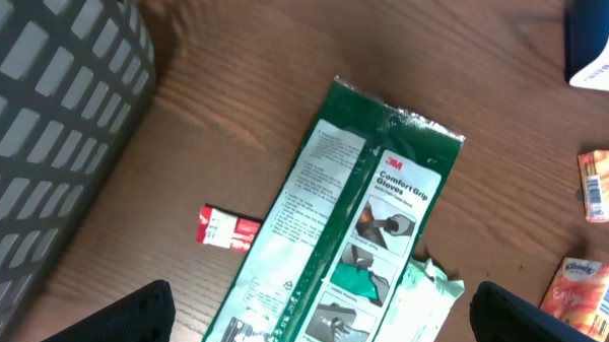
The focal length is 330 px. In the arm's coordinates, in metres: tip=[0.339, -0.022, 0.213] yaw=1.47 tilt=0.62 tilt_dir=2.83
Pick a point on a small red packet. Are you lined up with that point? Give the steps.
Small red packet: at (228, 229)
Going straight down, the gripper lands at: (285, 255)
Error right in the image ≈ -0.052 m
Error up in the image ≈ 0.022 m
Image right, in the arm's axes = (cos(yaw), sin(yaw)) = (cos(1.47), sin(1.47)) = (0.101, 0.995)
Image up, in the arm's axes = (-sin(yaw), cos(yaw)) = (-0.995, 0.101)
Move = error right · image right + error up · image up = -0.052 · (0.101, 0.995) + 0.022 · (-0.995, 0.101) = (-0.027, -0.050) m
New position = tip + move = (0.339, -0.022) + (-0.027, -0.050) = (0.312, -0.072) m
Distance to move = √((-0.027)² + (-0.050)²) = 0.057 m
Lined up (within 0.02 m)? 0.057 ≥ 0.02, so no
